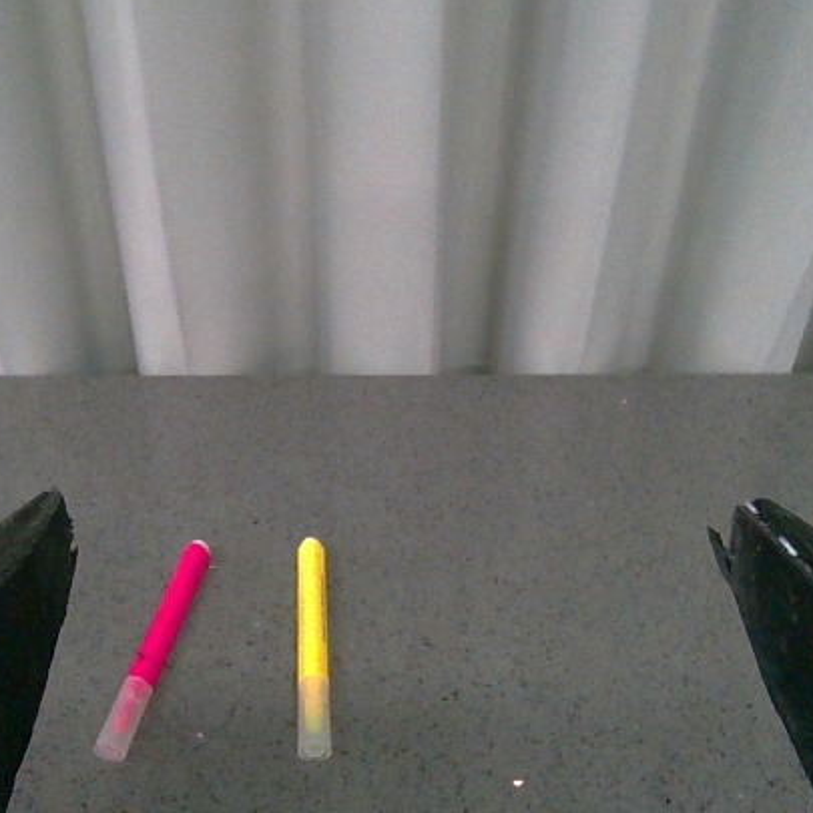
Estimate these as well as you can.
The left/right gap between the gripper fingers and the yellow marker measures 14 mm left.
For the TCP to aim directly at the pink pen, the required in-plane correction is 92 mm left and 266 mm down.
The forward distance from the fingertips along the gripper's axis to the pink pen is 195 mm.
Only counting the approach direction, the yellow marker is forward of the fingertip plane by 181 mm.
